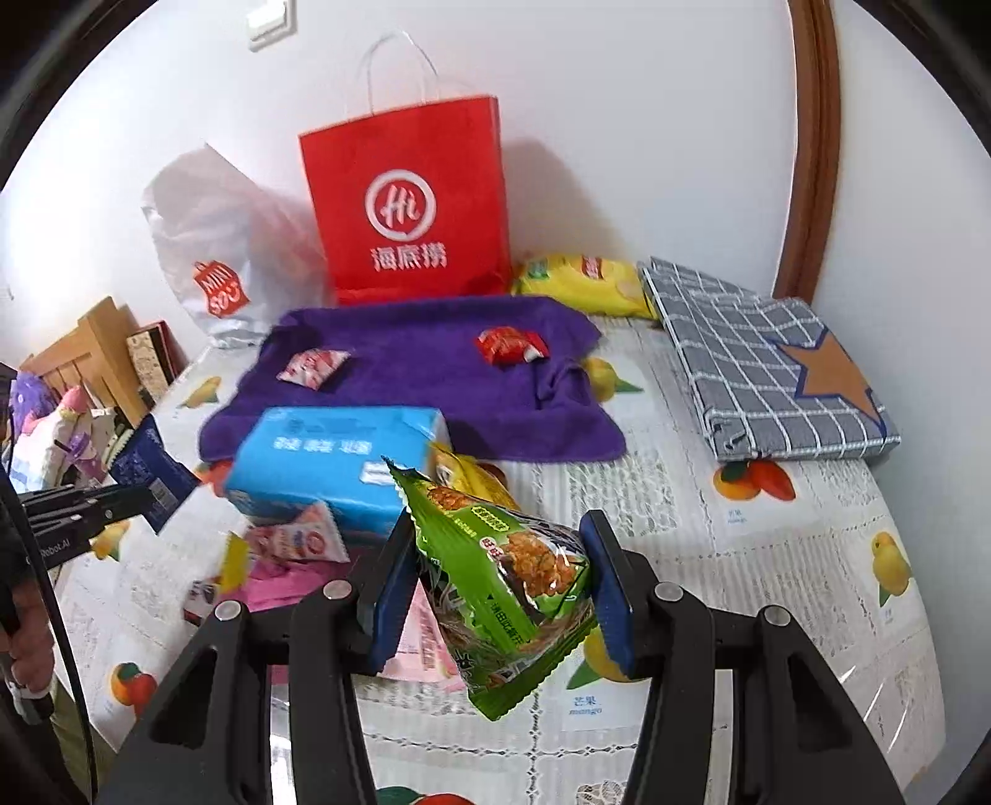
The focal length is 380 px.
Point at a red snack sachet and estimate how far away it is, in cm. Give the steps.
Pixel: (500, 345)
Edges: (479, 348), (543, 341)
Apparent span = sqrt((543 - 479)**2 + (348 - 341)**2) = 64 px
True span ~ 6.6 cm
Distance = focal length * true span / apparent span = 380 * 6.6 / 64 = 39.2 cm
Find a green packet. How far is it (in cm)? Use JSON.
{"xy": [507, 579], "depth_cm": 8.4}
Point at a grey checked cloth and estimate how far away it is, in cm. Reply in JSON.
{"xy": [751, 353], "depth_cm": 35.6}
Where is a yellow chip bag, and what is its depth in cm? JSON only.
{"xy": [583, 283], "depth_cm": 44.1}
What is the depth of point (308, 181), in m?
0.338
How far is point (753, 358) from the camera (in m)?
0.350
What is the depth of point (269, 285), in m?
0.402
